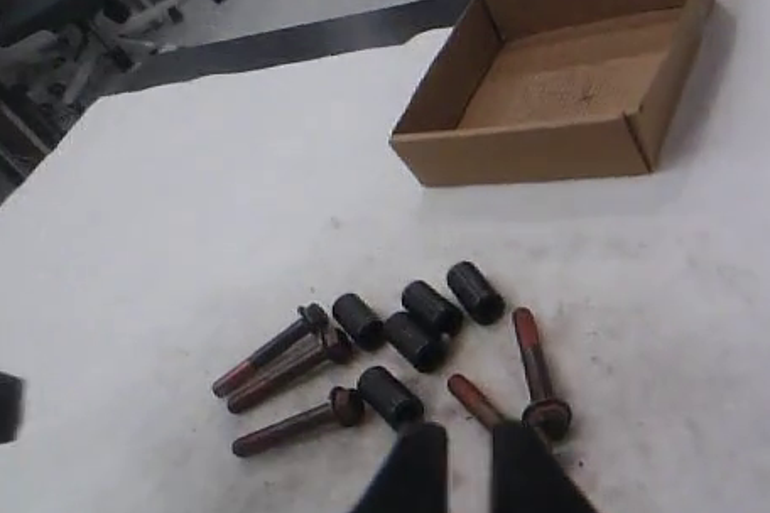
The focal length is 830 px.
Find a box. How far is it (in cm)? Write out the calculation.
Position in the image: (554, 81)
Edge pixels: (403, 114), (698, 48)
Size in the image = √((698 − 403)² + (114 − 48)²) = 302 px
True size ≈ 17.2 cm
Distance from the camera = focal length × true size ÷ size in the image = 830 × 17.2 ÷ 302 = 47.3 cm
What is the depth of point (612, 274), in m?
0.37
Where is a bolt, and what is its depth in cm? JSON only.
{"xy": [343, 409], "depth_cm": 37.9}
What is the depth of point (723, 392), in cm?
31.0
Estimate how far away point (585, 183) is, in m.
0.42
